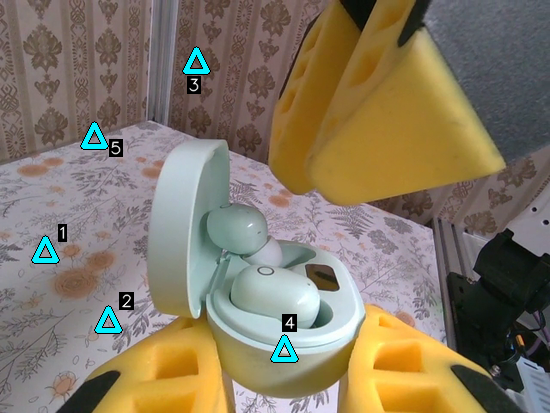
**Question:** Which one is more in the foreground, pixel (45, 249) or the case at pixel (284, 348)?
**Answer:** the case at pixel (284, 348)

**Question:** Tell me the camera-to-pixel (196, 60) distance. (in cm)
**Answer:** 79.2 centimetres

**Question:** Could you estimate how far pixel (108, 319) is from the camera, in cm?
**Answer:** 34.3 centimetres

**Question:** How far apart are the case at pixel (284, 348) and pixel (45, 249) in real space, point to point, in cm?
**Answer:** 43.3 centimetres

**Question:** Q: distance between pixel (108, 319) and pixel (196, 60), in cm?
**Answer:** 64.6 centimetres

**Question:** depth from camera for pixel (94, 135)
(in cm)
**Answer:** 71.6 centimetres

